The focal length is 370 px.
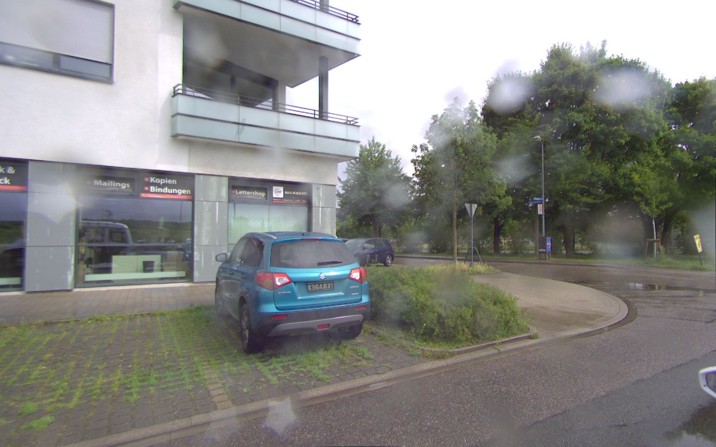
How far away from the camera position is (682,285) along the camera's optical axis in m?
11.1

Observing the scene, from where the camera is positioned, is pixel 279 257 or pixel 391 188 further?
pixel 391 188

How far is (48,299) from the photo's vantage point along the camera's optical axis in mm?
8906

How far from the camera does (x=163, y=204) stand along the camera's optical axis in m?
10.4

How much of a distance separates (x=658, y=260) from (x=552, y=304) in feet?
52.2

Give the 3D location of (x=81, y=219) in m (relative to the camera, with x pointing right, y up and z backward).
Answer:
(-7.18, 0.17, -9.44)

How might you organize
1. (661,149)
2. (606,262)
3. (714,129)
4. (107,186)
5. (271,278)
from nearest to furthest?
1. (271,278)
2. (107,186)
3. (606,262)
4. (714,129)
5. (661,149)

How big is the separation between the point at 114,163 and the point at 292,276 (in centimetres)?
788

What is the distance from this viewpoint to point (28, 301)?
343 inches

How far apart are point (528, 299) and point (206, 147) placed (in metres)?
9.56

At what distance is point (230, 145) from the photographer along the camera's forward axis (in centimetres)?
1114

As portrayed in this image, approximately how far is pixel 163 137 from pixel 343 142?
18.1 feet

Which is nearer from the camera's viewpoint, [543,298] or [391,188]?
[543,298]

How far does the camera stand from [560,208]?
27299 mm

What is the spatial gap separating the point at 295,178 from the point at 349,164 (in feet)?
78.2

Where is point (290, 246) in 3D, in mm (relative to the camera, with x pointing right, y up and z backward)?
(-909, -256, -4742)

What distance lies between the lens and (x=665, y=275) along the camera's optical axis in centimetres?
1377

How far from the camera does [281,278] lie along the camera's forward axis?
464 centimetres

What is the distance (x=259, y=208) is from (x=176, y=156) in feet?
9.35

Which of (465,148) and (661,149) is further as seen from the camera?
(661,149)

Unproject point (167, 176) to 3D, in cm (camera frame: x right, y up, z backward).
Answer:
(-551, 135, -1046)

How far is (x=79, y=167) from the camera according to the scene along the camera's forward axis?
945 cm

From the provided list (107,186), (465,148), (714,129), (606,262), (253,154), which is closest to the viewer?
(107,186)
